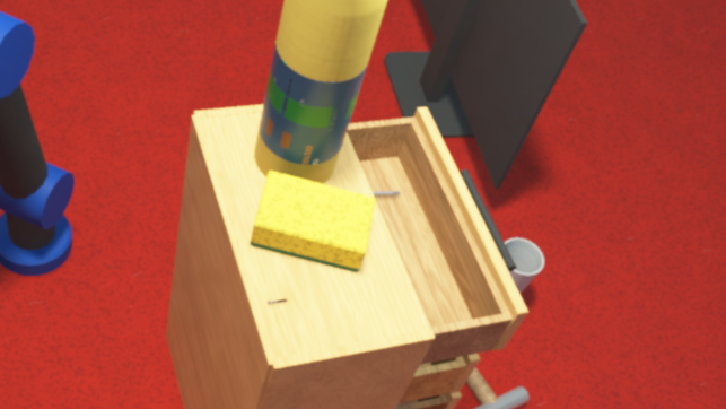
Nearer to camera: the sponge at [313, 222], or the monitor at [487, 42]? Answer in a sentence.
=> The sponge sits closer.
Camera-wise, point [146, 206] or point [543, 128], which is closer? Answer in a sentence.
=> Point [146, 206] is nearer the lens.
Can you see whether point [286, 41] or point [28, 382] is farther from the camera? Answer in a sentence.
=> I'd go with point [28, 382].
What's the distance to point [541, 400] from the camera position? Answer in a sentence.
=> Its depth is about 1.42 m.
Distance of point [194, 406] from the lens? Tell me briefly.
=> Approximately 1.20 m.
